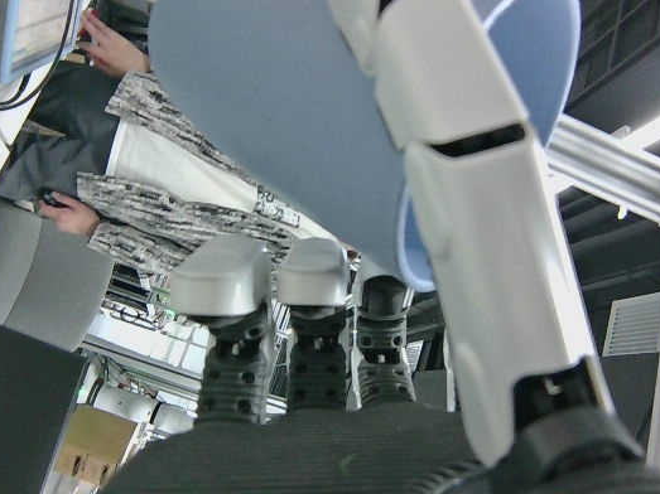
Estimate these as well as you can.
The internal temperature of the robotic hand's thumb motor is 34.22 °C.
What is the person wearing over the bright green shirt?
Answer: The shirt is white, not green.
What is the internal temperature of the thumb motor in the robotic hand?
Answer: The internal temperature of the thumb motor is 34.22 °C.
Tell me the distance from the camera to the cup at (293, 114). (in cm)
Answer: The cup at (293, 114) sits about 14.3 centimetres away.
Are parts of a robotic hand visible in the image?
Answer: Yes, they are.
I need the actual distance from the spot at pixel (221, 38) to the cup at (293, 114), not the on-screen one. (in cm)
Answer: Looks like 3.4 centimetres.
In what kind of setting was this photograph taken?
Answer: It was taken indoors, in what appears to be a workshop or laboratory with a dark, open ceiling.
